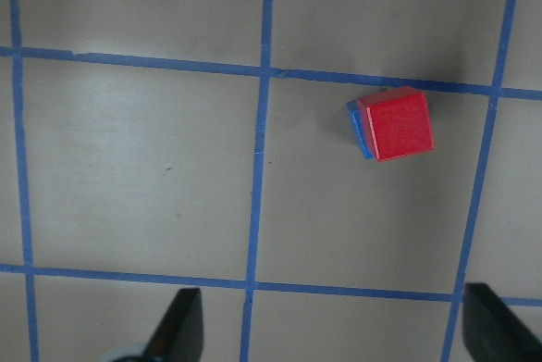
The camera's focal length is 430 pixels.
<question>How much farther forward along the gripper's pointing direction is the red block seen at (399, 124) than the fingertips?
(1) 20.1 centimeters
(2) 34.0 centimeters</question>
<answer>1</answer>
<question>can u tell if the red block seen at (399, 124) is left or right of gripper
(1) right
(2) left</question>
<answer>1</answer>
<question>distance from fingertips to the blue block seen at (353, 126)?
(1) 90.8 centimeters
(2) 48.7 centimeters
(3) 26.1 centimeters
(4) 14.0 centimeters</question>
<answer>3</answer>
